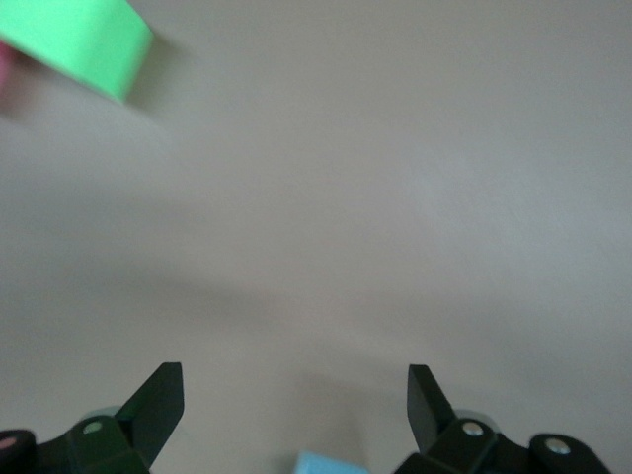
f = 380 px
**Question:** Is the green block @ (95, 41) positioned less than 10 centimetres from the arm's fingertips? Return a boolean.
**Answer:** false

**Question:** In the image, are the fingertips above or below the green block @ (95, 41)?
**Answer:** below

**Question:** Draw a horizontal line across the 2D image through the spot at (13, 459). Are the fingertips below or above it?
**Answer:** above

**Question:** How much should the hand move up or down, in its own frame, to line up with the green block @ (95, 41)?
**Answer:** 18.4 centimetres up

